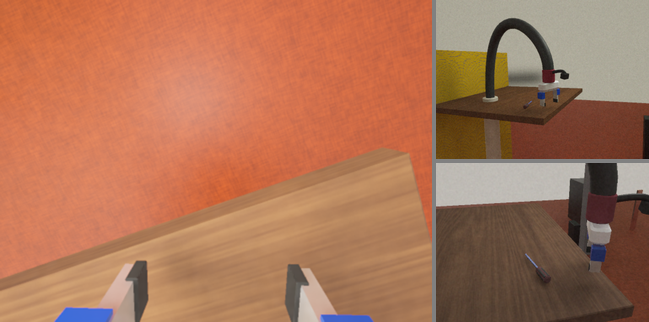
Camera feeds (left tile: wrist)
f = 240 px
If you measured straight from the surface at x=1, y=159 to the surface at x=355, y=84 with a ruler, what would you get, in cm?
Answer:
164.1cm.
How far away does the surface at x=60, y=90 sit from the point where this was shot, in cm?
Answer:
108.6cm.
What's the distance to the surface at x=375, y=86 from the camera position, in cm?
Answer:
102.3cm.
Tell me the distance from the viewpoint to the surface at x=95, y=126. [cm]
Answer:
110.9cm.
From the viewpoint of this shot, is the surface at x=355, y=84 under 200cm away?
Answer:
Yes.
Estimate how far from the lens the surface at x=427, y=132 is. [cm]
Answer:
104.9cm.
